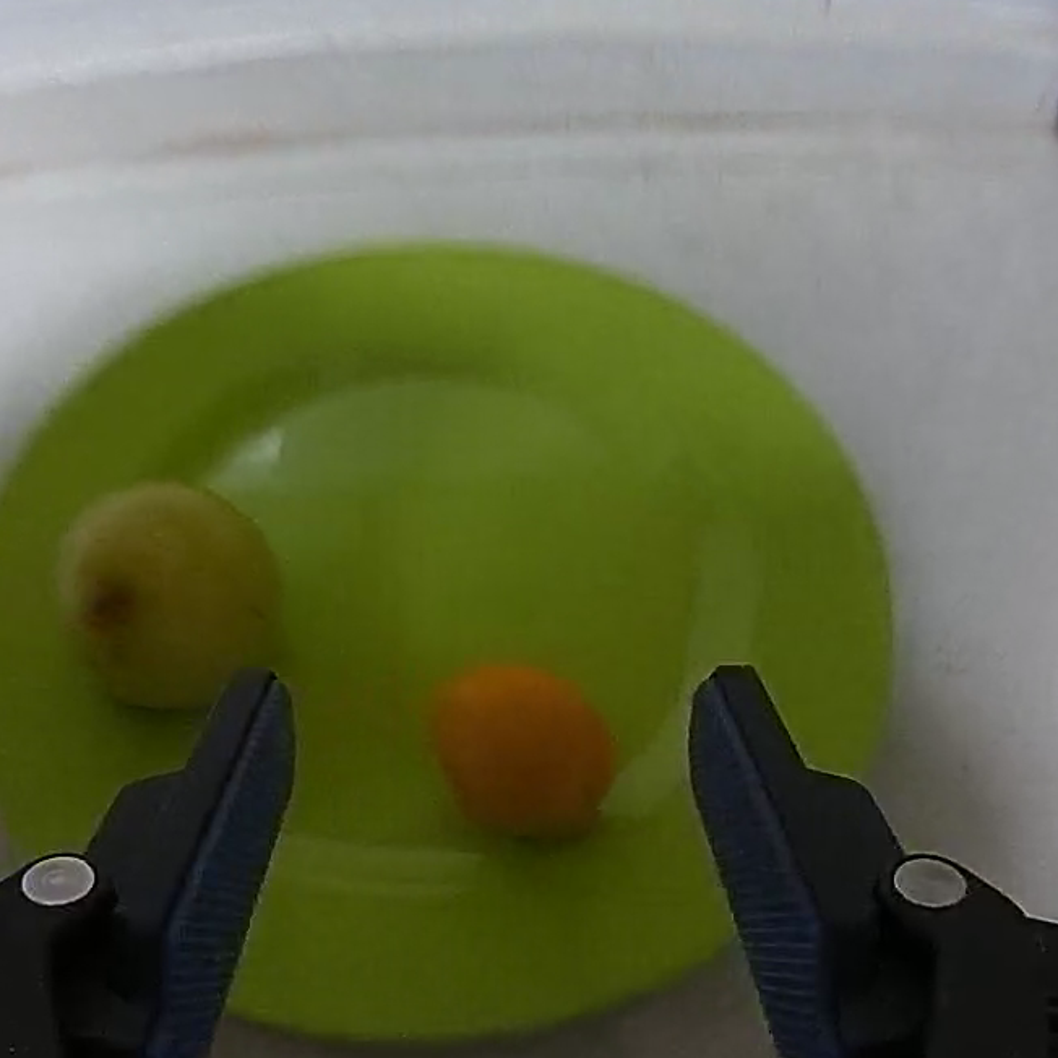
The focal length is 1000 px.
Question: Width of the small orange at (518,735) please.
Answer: 0.035 meters

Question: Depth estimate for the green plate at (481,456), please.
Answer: 0.264 meters

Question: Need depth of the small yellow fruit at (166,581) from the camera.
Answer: 0.185 meters

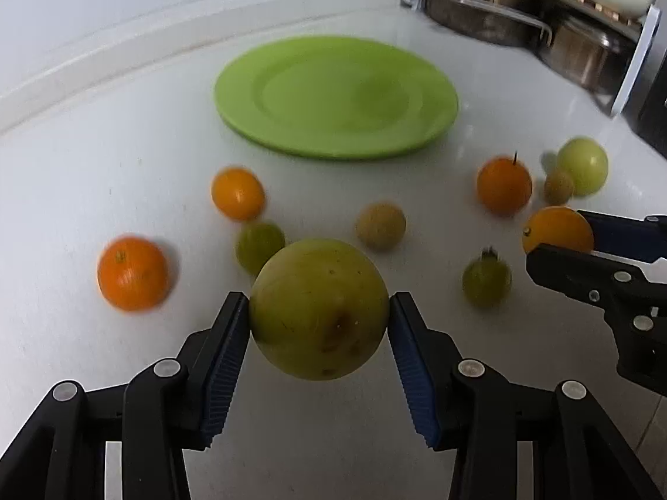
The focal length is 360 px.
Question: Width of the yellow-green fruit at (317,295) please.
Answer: 0.044 meters

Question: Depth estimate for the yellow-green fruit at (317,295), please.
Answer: 0.100 meters

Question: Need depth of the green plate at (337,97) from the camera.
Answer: 0.316 meters

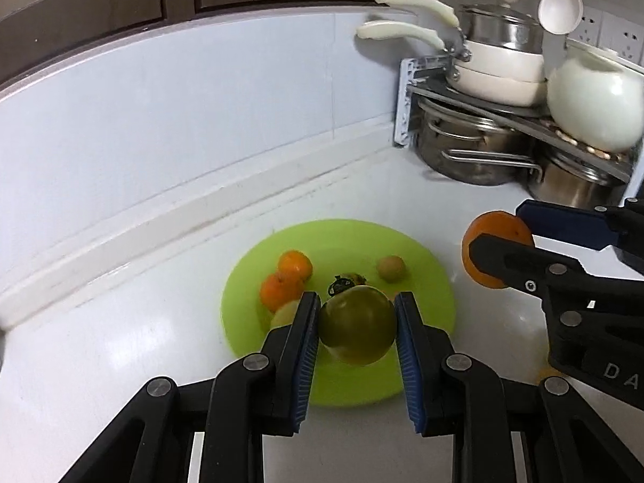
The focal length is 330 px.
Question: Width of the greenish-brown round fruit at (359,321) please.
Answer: 0.027 meters

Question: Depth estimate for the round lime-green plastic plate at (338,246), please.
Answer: 0.366 meters

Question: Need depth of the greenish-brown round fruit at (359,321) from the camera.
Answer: 0.102 meters

